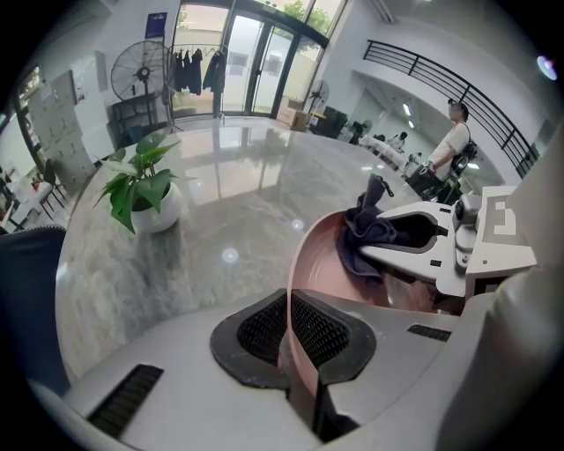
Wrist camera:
What's the camera depth reading for pixel column 177, row 230? (in cm) Return JSON. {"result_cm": 12.3}
what depth is pixel column 192, row 206 at
(in cm) Return JSON. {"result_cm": 14.4}
Which of these two is further from the camera: pixel column 222, row 294, pixel column 205, row 122? Return JSON. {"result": "pixel column 205, row 122"}
need distance pixel column 190, row 299 to pixel column 177, row 230
(in cm) Return JSON. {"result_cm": 7.5}
Next: pixel column 384, row 168 or pixel column 190, row 299, which is closer to the camera? Return JSON. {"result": "pixel column 190, row 299"}
What is the distance between the camera and pixel column 334, row 199? (in cm) Return JSON. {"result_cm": 23.8}
I want to know how far pixel column 384, row 168 is from pixel column 222, row 294. (in cm) Return JSON. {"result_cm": 78.2}
